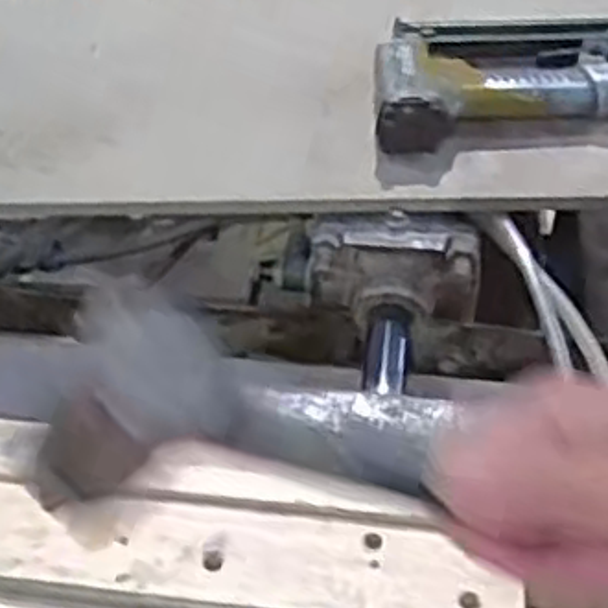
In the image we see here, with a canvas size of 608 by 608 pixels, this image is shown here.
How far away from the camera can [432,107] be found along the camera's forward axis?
72.9 centimetres

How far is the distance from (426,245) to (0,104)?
357mm

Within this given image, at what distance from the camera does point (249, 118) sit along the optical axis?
2.585ft

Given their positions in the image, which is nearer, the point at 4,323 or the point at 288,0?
the point at 4,323

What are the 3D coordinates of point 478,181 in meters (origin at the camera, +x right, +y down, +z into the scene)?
(0.117, -0.083, 0.726)

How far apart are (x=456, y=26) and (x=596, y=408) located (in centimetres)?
49.8

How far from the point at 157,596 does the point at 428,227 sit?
299 millimetres

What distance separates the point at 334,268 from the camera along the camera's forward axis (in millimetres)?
740

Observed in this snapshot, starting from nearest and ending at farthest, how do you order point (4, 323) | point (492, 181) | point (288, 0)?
point (492, 181) → point (4, 323) → point (288, 0)

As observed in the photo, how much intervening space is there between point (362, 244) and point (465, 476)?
0.39 meters

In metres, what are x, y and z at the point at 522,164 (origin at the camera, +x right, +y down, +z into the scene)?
(0.148, -0.095, 0.732)

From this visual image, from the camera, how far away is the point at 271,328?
793 mm

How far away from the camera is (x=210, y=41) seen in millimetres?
867

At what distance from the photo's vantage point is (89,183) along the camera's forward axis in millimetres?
749

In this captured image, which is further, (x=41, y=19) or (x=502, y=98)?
(x=41, y=19)

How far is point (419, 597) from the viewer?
1.892 feet

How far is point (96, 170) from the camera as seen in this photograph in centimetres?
75.6

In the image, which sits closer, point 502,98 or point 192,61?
point 502,98

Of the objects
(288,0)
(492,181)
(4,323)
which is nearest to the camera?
(492,181)

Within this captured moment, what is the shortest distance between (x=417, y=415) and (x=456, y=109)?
225mm

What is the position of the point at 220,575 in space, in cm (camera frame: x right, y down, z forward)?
(-4.5, 14.3, 58.6)

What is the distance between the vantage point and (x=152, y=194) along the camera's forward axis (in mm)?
741

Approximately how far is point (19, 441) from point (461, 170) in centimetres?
33.9
